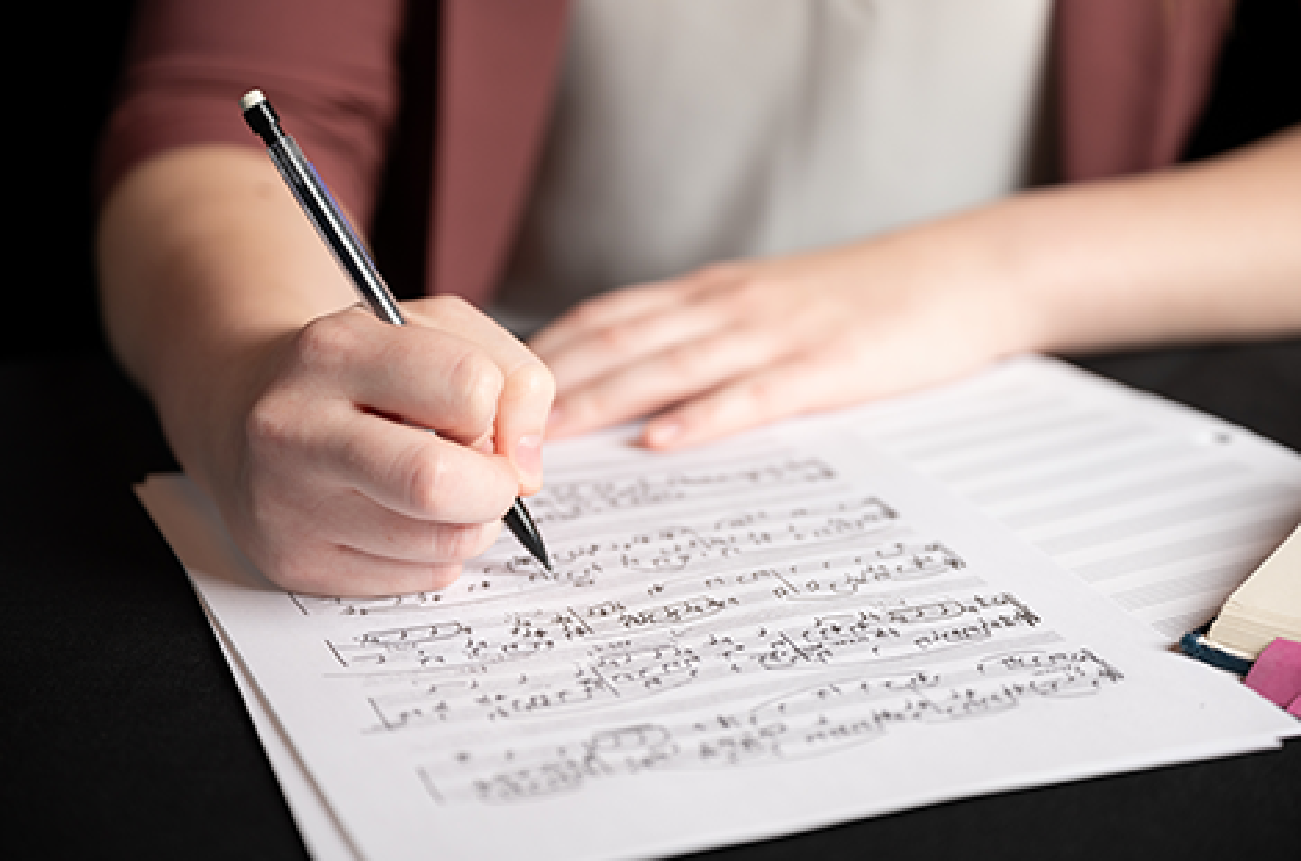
<question>How far off is the silver pen from whoever took this picture, in cm? Just the number.</question>
<answer>43.7</answer>
<question>Where along the depth axis is the point at (x=870, y=267), counting from the camera, in cm? Just the number.</question>
<answer>63.3</answer>
<question>The point at (x=881, y=635) — depth, in cm? Just the number.</question>
<answer>42.3</answer>
<question>Determine whether the point at (x=1111, y=308) or the point at (x=242, y=674) is closer to the camera.</question>
<answer>point at (x=242, y=674)</answer>
<question>What's the 3D distance the point at (x=1111, y=308) to the silver pen at (x=352, y=256), in cm? Just the number.</question>
<answer>30.4</answer>
